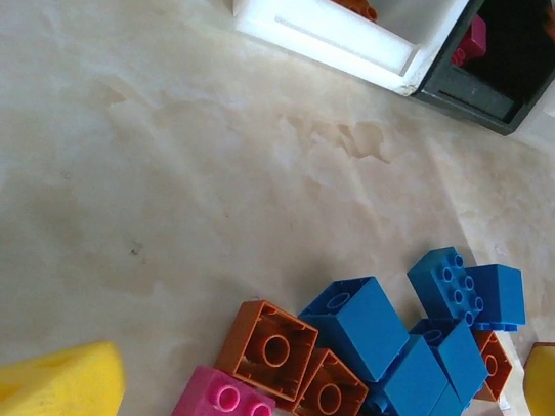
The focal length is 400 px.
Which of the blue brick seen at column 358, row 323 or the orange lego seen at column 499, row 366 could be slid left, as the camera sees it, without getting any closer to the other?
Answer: the blue brick
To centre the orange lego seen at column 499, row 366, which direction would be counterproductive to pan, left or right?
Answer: left
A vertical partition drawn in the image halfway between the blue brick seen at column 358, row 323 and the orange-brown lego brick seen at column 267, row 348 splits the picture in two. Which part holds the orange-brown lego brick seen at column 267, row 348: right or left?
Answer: left
